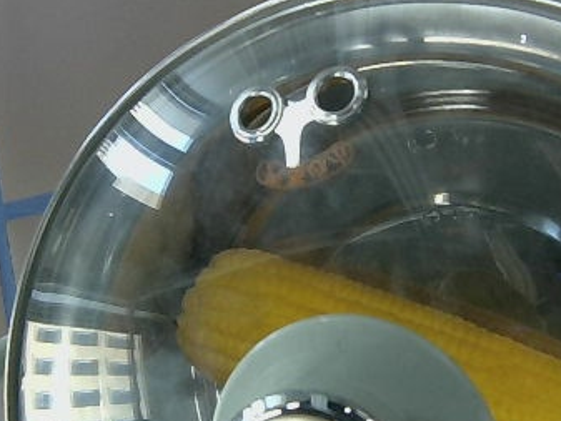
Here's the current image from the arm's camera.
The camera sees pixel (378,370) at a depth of 16.0cm.
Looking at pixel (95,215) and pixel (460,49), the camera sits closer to pixel (460,49).
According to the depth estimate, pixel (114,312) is 23.3cm from the camera.
